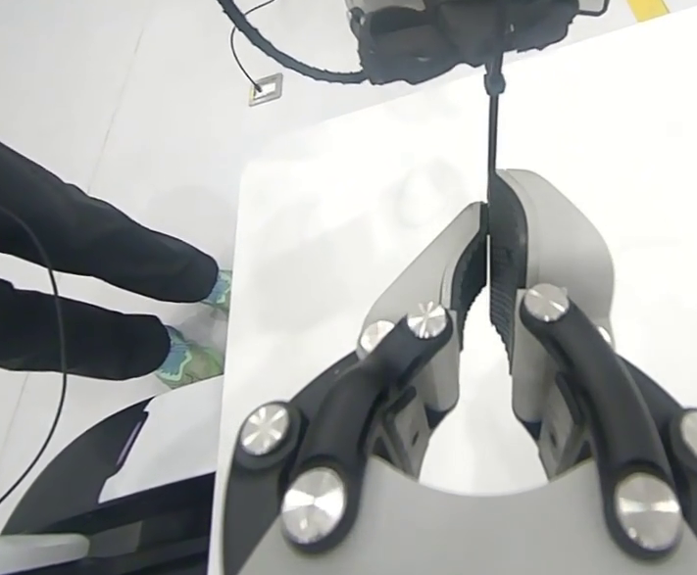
point <671, 326> depth from viewpoint (inches):
10.8
foreground pick, point <472, 142> vs point <480, 440>:
point <480, 440>
camera-to-point <38, 141> distance (inches):
80.8
viewer distance to point <8, 155> (inches):
34.7
viewer distance to point <29, 328> (inches):
39.6
estimated depth of point <27, 228> (inches):
36.6
